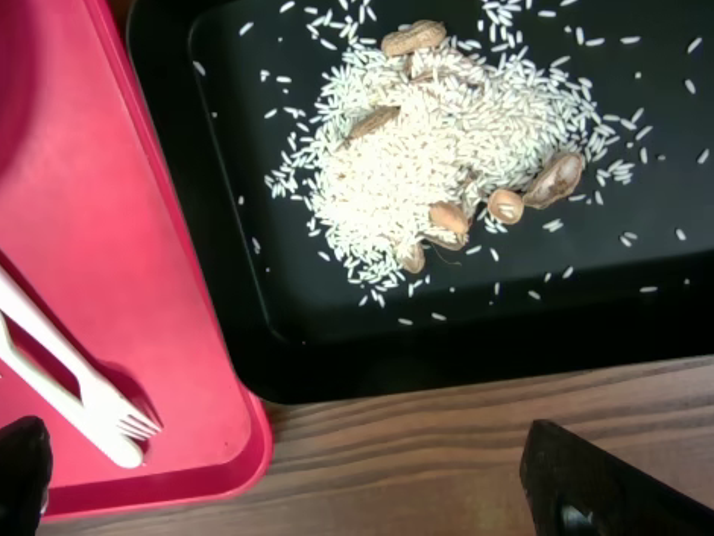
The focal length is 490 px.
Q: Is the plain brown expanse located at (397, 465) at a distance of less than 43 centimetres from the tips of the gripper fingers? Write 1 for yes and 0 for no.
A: 1
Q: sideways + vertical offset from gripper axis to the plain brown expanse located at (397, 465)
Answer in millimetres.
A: Right: 64 millimetres, down: 154 millimetres
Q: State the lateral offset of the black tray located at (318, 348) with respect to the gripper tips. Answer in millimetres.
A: Right: 16 millimetres
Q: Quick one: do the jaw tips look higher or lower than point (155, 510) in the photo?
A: Higher
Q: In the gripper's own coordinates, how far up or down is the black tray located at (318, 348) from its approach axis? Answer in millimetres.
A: Down: 78 millimetres
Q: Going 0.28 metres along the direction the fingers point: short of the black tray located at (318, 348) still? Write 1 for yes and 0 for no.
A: 0
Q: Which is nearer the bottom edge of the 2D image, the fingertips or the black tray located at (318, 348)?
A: The fingertips
